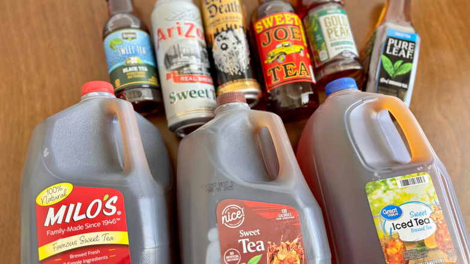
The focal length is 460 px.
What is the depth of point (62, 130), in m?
0.512
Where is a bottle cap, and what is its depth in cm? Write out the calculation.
Location: (97, 87)
Edges: (81, 88), (114, 87)
Span in pixels = √((114 - 81)² + (88 - 87)²) = 33 px
Real span ≈ 3.9 cm
Depth = focal length × real span / span in pixels = 460 × 3.9 / 33 = 54.4 cm
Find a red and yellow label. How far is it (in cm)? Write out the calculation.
Location: (282, 50)
Edges: (274, 14), (290, 82)
Span in pixels = √((290 - 274)² + (82 - 14)²) = 70 px
Real span ≈ 9.7 cm
Depth = focal length × real span / span in pixels = 460 × 9.7 / 70 = 63.7 cm
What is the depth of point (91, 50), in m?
0.698
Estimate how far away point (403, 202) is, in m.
0.499
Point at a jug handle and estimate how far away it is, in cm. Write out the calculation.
Location: (129, 136)
Edges: (119, 100), (141, 172)
Span in pixels = √((141 - 119)² + (172 - 100)²) = 75 px
Real span ≈ 8.5 cm
Depth = focal length × real span / span in pixels = 460 × 8.5 / 75 = 52.1 cm
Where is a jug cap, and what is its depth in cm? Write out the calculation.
Location: (340, 85)
Edges: (325, 89), (355, 81)
Span in pixels = √((355 - 325)² + (89 - 81)²) = 31 px
Real span ≈ 4.0 cm
Depth = focal length × real span / span in pixels = 460 × 4.0 / 31 = 59.4 cm
